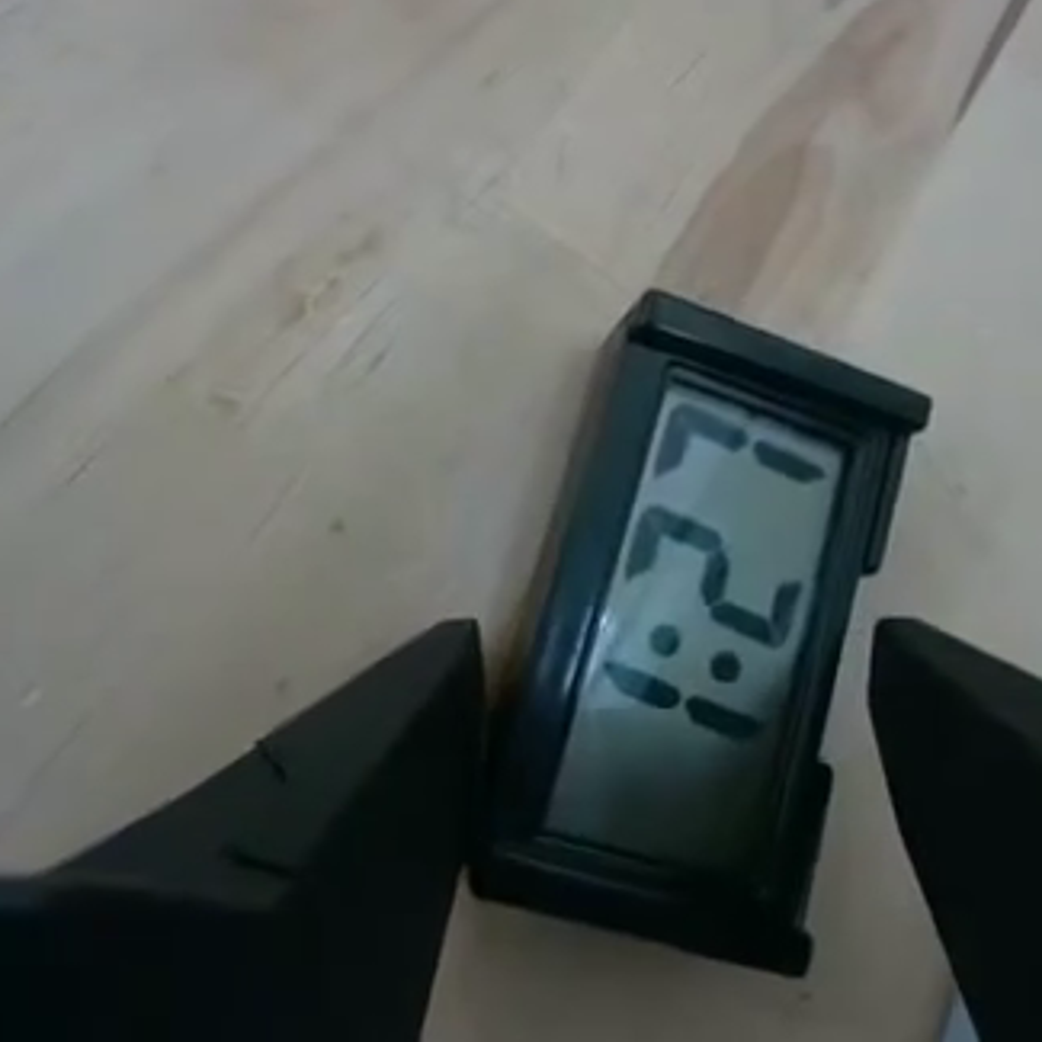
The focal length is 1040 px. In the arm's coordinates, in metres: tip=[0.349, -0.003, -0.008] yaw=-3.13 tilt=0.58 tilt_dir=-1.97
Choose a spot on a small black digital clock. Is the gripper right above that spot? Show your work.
Small black digital clock: pixel (697, 642)
Where the gripper would land: (685, 655)
Error right in the image ≈ 0.000 m
Error up in the image ≈ 0.002 m
Image right, in the arm's axes = (cos(yaw), sin(yaw)) = (cos(-3.13), sin(-3.13)) = (-1.000, -0.012)
Image up, in the arm's axes = (-sin(yaw), cos(yaw)) = (0.012, -1.000)
Move = error right × image right + error up × image up = 0.000 × (-1.000, -0.012) + 0.002 × (0.012, -1.000) = (0.000, -0.002) m
Goal = tip + move = (0.349, -0.003) + (0.000, -0.002) = (0.349, -0.005) m
Distance to move = √(0.000² + (-0.002)²) = 0.002 m
Lined up (within 0.02 m)? 0.002 < 0.02, so yes
